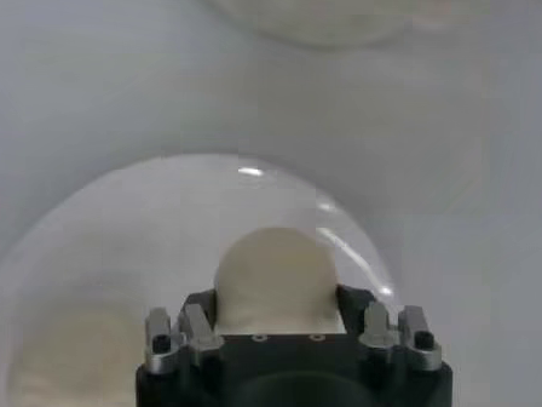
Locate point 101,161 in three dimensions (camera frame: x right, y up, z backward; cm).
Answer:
(-12.4, 3.0, -28.7)

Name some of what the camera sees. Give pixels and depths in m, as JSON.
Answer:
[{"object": "bun", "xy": [276, 279], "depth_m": 0.232}, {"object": "plate", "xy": [87, 242], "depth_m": 0.267}]

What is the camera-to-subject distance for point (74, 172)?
0.923 ft

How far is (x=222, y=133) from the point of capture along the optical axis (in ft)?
1.023

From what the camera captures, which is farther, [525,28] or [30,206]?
[525,28]

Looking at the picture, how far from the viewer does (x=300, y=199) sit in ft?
0.994

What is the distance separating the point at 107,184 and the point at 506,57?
15.03 inches

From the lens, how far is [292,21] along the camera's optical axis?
12.92 inches

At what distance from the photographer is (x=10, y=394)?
24.9 centimetres

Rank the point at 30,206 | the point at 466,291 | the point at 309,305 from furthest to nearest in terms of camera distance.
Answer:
the point at 466,291
the point at 30,206
the point at 309,305

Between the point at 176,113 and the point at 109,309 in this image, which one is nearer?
the point at 109,309

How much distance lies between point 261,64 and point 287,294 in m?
0.190

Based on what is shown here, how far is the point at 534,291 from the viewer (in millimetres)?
387

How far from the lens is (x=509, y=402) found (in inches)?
14.75

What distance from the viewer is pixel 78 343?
26.8cm

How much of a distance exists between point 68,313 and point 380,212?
0.254 m

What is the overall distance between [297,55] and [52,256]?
0.788 ft

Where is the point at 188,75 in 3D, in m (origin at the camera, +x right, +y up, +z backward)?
(-0.064, 0.099, -0.307)
